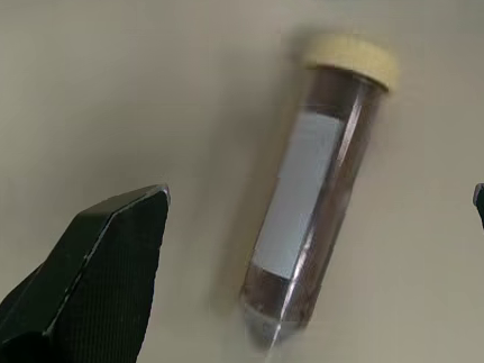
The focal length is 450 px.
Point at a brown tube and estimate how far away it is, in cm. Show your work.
Position in the image: (354, 75)
Edges: (259, 344), (360, 40)
Apparent span = √((360 - 259)² + (344 - 40)²) = 320 px
True span ≈ 11.8 cm
Depth = focal length × true span / apparent span = 450 × 11.8 / 320 = 16.6 cm
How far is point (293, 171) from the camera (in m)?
0.153
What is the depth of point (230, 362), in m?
0.167
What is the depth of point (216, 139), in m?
0.180
